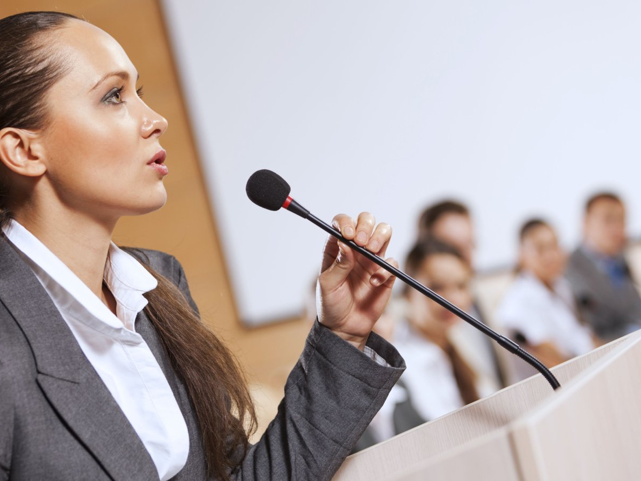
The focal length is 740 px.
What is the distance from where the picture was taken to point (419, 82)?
363 cm

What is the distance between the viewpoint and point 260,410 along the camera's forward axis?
2240mm

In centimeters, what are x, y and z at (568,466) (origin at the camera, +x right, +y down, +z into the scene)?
(18, 17, 56)

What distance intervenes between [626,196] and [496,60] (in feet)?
2.87

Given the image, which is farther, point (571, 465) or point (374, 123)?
point (374, 123)

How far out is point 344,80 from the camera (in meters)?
3.66

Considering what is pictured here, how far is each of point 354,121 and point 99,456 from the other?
3016 millimetres

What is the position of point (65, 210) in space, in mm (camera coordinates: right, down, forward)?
(-322, -38, 928)

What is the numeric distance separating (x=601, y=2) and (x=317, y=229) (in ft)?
5.54

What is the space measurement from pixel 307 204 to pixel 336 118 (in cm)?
45

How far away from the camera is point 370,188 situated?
361 cm

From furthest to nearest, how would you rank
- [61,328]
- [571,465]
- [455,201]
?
[455,201] → [61,328] → [571,465]

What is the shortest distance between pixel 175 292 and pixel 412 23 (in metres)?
2.88

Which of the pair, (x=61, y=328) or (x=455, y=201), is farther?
(x=455, y=201)

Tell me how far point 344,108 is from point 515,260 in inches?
43.1

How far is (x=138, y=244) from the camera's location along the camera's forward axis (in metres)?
3.74

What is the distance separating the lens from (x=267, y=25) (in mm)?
3683

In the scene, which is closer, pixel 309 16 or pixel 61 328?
pixel 61 328

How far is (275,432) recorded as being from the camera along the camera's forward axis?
95 cm

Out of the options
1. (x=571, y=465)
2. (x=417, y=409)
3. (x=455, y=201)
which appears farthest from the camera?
(x=455, y=201)

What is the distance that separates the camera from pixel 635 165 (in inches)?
138

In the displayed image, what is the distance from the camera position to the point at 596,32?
3543mm

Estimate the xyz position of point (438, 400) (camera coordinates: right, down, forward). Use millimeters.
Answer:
(416, 564, 2656)
